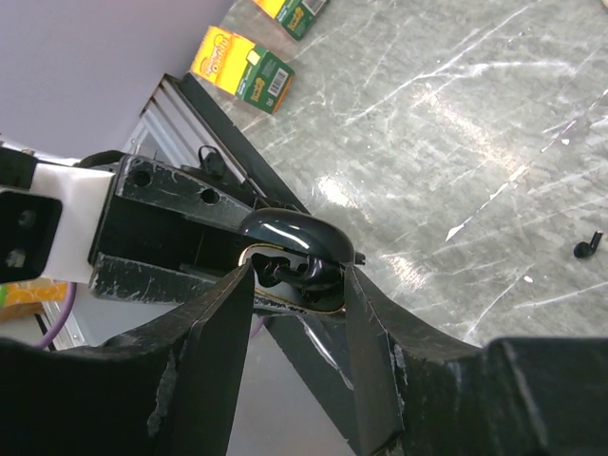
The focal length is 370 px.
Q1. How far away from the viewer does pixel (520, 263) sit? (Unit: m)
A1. Around 0.383 metres

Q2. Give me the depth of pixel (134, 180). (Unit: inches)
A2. Around 7.0 inches

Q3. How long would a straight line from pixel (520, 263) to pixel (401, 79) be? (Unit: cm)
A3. Around 25.4 centimetres

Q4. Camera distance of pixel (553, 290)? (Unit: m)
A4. Around 0.368 metres

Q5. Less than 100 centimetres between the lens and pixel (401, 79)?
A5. Yes

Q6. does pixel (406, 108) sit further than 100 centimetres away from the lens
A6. No

